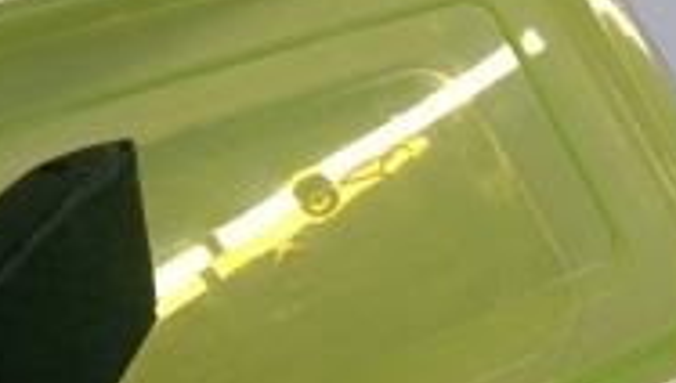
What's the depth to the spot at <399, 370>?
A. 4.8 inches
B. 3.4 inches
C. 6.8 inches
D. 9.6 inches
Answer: C
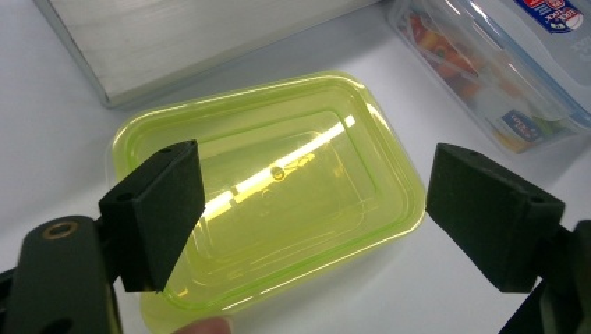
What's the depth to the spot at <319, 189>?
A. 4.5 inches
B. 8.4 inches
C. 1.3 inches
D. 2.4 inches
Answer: B
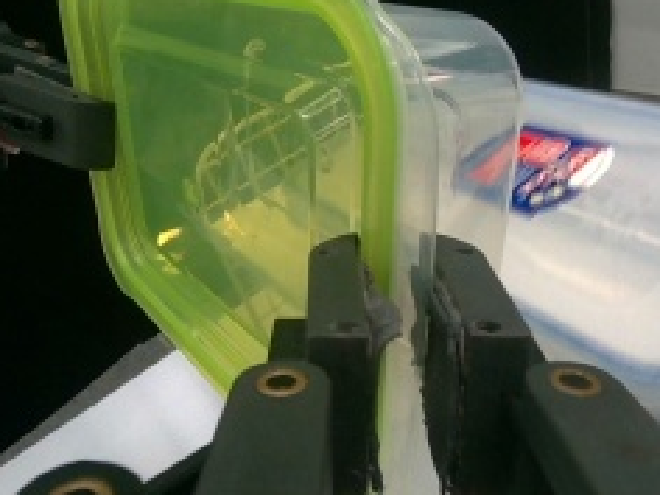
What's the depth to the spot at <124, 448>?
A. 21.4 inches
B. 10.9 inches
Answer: A
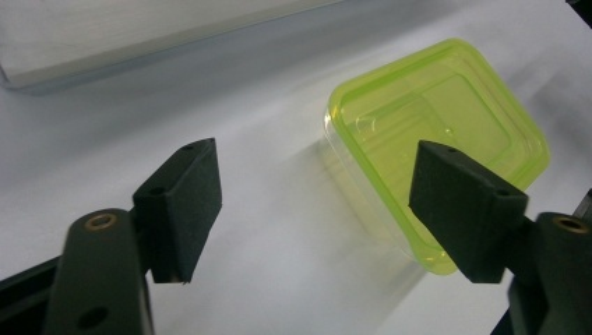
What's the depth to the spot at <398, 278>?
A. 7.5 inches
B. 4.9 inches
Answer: A
